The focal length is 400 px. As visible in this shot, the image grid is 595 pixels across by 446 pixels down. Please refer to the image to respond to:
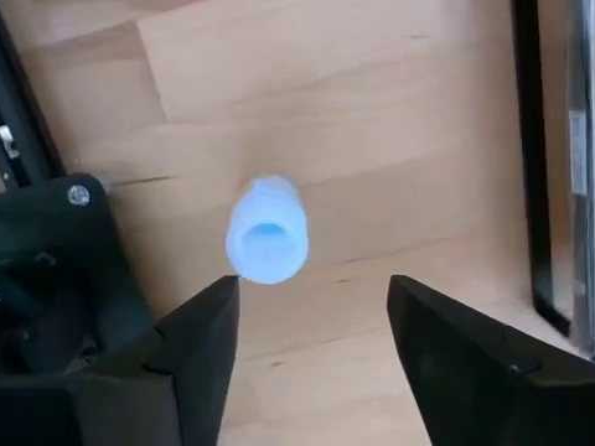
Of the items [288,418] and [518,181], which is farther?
[288,418]

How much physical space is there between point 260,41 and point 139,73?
6.0 cm

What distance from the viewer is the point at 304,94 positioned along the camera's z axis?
195mm

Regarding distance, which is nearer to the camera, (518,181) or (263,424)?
(518,181)

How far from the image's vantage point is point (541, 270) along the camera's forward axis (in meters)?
0.226

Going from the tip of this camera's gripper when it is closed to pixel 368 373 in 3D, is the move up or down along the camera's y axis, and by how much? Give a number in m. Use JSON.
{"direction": "down", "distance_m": 0.072}

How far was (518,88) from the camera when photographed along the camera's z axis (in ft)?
0.655

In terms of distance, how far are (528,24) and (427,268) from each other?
127mm

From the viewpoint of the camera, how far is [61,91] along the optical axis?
0.617 ft

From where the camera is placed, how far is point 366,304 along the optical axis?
0.760 feet

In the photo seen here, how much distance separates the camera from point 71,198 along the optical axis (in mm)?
177

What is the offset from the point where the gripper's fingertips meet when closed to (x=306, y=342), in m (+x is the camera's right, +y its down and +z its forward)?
(0.001, 0.051, 0.128)

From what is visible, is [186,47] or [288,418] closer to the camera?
[186,47]

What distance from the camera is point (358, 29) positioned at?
0.615 ft

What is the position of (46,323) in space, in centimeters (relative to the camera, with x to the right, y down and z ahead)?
(-10.2, 4.1, 15.5)

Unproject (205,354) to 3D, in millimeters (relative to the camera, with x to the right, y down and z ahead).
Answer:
(-17, 24, 73)

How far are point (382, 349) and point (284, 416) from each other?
7.7cm

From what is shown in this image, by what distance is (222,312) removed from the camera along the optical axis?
83 mm

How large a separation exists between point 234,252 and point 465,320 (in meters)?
0.093

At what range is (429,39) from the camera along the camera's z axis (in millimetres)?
190

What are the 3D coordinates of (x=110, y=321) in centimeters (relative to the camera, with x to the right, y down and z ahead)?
(-9.6, 5.1, 20.1)

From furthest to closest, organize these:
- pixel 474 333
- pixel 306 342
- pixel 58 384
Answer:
pixel 306 342 → pixel 474 333 → pixel 58 384

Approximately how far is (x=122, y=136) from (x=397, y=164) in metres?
0.140

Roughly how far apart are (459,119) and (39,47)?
0.205 meters

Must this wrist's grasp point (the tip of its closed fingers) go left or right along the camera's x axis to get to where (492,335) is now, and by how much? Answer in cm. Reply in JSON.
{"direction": "right", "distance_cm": 3.0}

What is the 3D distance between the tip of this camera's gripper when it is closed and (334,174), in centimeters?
10.9

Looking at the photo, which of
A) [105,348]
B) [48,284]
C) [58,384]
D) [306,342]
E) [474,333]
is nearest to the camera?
[58,384]
